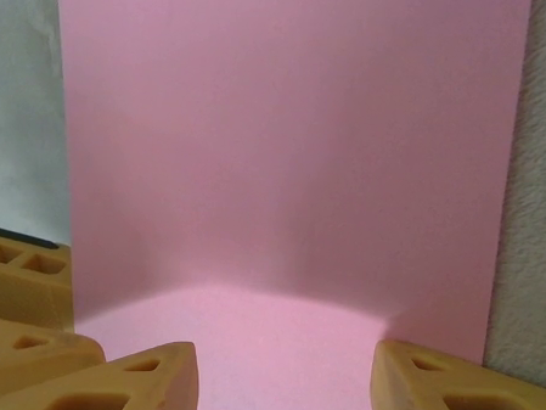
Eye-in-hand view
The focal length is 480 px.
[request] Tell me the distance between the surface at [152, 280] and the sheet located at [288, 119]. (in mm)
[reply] Somewhere around 58 millimetres.
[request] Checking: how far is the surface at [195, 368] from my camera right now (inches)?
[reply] That's 3.7 inches.
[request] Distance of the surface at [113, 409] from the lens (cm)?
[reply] That's 7.4 centimetres.
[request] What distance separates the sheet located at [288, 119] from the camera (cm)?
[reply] About 8.6 centimetres from the camera.
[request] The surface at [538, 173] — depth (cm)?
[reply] Roughly 6.2 centimetres.
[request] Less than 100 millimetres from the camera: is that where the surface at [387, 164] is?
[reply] Yes
